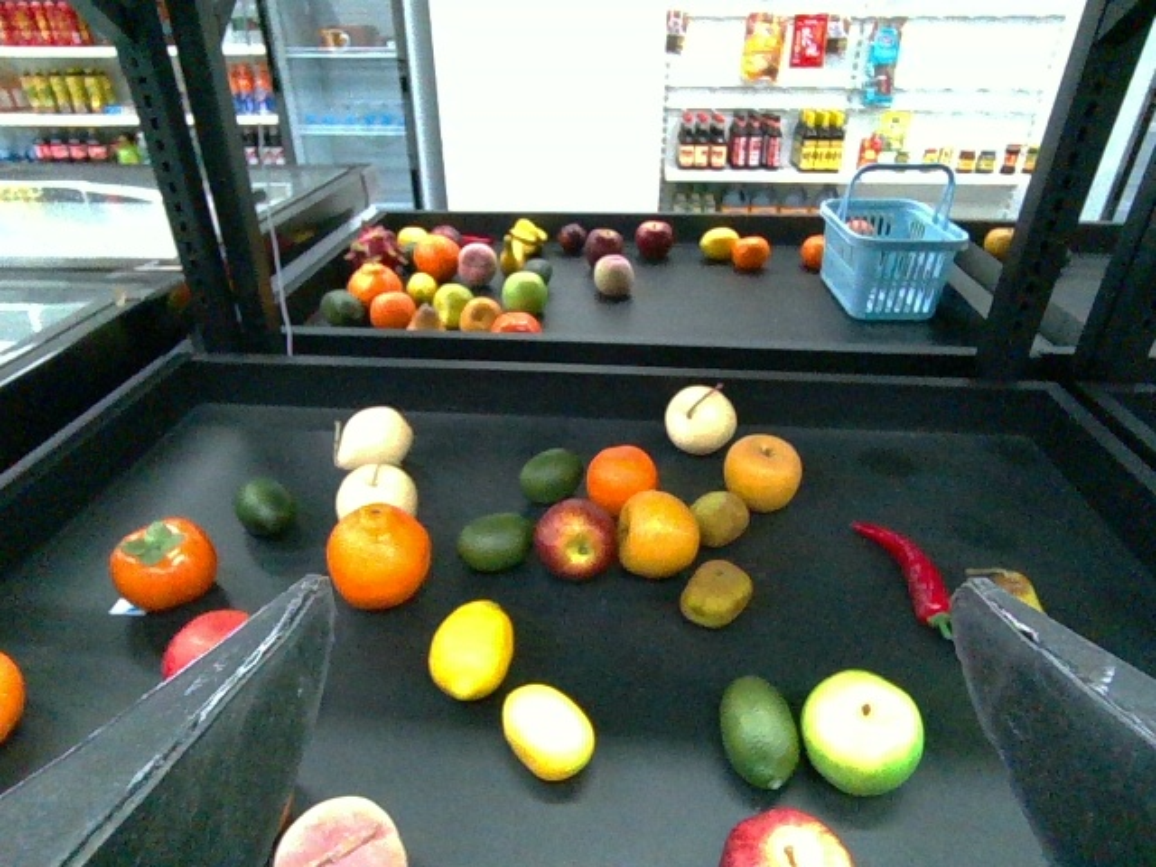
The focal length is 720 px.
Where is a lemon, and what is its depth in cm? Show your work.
Position in the image: (472, 647)
Edges: (438, 687), (508, 617)
Apparent size = sqrt((508 - 438)^2 + (687 - 617)^2) = 99 px
Physical size ≈ 8.0 cm
Depth = focal length * physical size / apparent size = 720 * 8.0 / 99 = 58.2 cm
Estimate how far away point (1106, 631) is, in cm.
66.4
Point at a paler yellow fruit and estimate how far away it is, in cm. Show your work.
Position in the image: (546, 732)
Edges: (509, 693), (585, 769)
Apparent size = sqrt((585 - 509)^2 + (769 - 693)^2) = 107 px
Physical size ≈ 7.9 cm
Depth = focal length * physical size / apparent size = 720 * 7.9 / 107 = 53.2 cm
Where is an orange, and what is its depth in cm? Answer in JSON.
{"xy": [376, 555], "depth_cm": 65.1}
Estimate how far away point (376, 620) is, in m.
0.674
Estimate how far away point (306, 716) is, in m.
0.092
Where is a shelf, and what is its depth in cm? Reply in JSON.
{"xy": [1084, 508], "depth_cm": 81.6}
